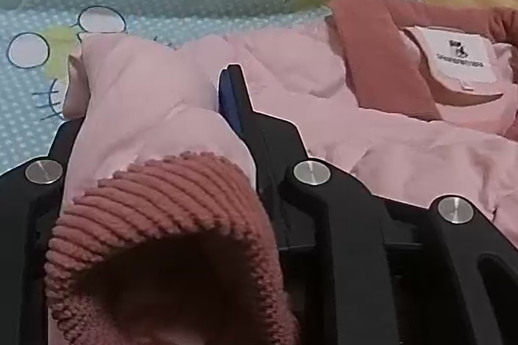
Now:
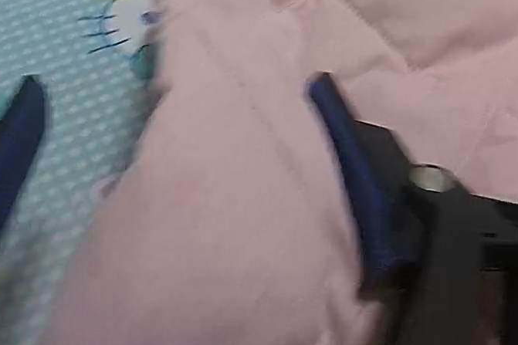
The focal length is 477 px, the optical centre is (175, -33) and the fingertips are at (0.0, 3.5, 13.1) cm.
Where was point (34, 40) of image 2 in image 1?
[2, 110]
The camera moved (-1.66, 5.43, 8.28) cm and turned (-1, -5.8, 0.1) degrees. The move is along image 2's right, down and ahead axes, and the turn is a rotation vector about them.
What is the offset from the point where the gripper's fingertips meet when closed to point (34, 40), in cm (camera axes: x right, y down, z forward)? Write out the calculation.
Match in image 1: (2, 110)
Lens distortion: too large to triangulate
Estimated depth ≈ 21.4 cm
Right of the camera ≈ -6.6 cm
Down from the camera ≈ 3.4 cm
Offset = (right, down, depth) − fingertips = (-6.6, 3.4, 21.4) − (0.0, 3.5, 13.1) = (-6.6, -0.1, 8.3) cm
Would closing now pinch that exact spot? no
